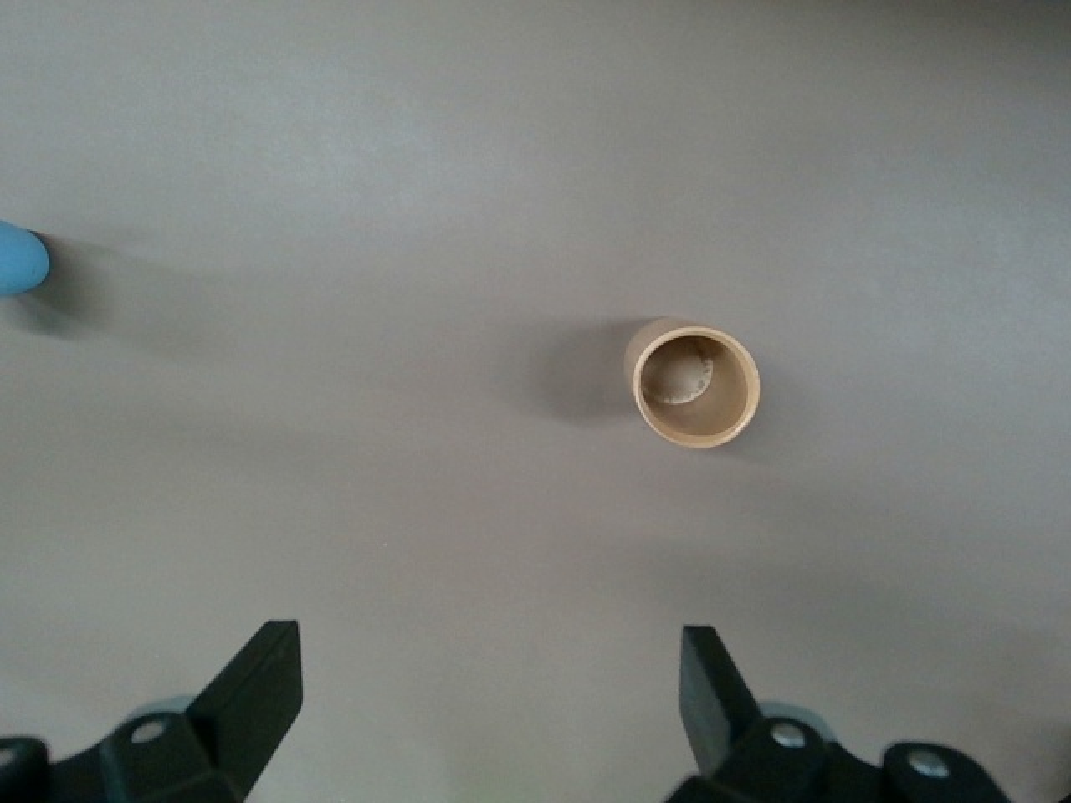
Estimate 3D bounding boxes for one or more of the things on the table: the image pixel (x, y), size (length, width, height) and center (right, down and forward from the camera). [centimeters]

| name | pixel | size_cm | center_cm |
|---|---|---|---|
| beige cup | [693, 383] | [8.8, 8.2, 12.3] | [11.1, -2.2, 48.5] |

